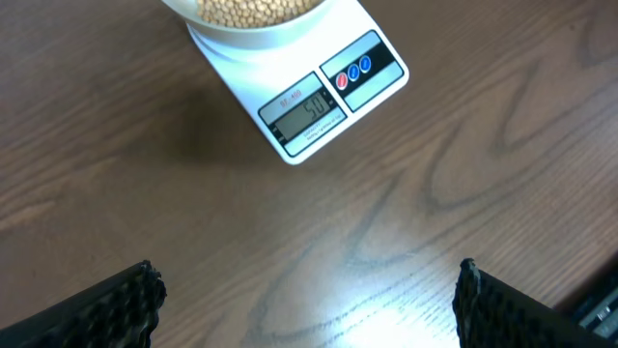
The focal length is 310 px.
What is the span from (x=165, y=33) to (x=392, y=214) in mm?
292

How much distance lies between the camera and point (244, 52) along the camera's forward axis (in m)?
0.273

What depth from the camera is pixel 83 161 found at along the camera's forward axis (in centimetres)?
29.9

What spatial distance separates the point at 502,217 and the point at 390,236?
11.4cm

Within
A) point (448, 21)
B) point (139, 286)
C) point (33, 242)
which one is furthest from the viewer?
point (448, 21)

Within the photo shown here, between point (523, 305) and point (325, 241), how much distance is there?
0.763 feet

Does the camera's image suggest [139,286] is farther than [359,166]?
No

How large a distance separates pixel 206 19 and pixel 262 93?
3.07 inches

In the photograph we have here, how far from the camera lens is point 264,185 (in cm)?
30.3

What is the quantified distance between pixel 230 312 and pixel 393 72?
274 mm

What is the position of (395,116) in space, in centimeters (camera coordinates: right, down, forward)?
(8.4, -5.8, 31.6)

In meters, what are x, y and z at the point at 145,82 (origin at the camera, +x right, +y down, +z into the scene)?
(-0.166, -0.091, 0.311)

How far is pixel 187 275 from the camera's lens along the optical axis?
0.951ft

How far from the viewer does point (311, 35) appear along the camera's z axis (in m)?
0.296

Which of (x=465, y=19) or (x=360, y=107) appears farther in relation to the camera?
(x=465, y=19)

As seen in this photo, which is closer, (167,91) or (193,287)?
(193,287)

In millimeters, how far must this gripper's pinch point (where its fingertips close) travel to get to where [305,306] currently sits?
215

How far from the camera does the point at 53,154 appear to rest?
0.980 ft

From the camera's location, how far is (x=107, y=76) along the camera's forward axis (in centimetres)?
31.0

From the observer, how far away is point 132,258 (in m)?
0.290

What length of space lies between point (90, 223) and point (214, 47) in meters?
0.201

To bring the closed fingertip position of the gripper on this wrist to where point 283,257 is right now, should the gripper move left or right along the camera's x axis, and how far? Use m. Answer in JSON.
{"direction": "left", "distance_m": 0.026}

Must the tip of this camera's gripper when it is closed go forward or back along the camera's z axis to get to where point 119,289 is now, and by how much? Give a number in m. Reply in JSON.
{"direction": "back", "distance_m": 0.017}

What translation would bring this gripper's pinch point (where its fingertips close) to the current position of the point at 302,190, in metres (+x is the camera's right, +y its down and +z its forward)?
(-0.008, -0.018, 0.208)

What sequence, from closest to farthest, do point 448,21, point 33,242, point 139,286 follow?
point 139,286 < point 33,242 < point 448,21

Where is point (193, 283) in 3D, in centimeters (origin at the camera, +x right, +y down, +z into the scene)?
(-10.9, 10.1, 28.9)

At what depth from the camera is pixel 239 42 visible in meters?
0.238
